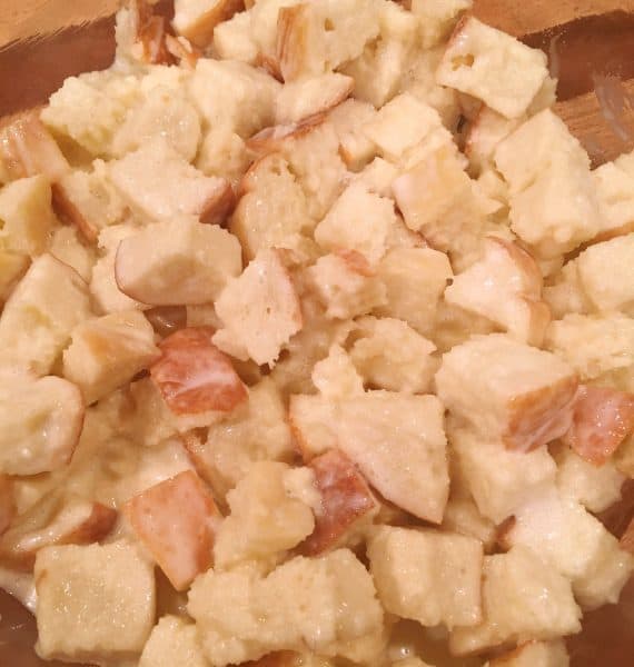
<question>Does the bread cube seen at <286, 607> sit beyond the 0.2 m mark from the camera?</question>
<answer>Yes</answer>
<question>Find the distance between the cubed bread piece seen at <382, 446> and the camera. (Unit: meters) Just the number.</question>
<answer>0.287</answer>
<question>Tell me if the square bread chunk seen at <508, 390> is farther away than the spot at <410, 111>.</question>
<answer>No</answer>
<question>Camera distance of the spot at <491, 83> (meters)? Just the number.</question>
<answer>0.329</answer>
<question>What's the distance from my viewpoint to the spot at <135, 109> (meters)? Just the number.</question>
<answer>0.333</answer>
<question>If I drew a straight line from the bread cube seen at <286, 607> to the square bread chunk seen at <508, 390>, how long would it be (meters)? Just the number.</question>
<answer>0.069</answer>
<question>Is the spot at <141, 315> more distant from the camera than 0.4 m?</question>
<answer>No</answer>
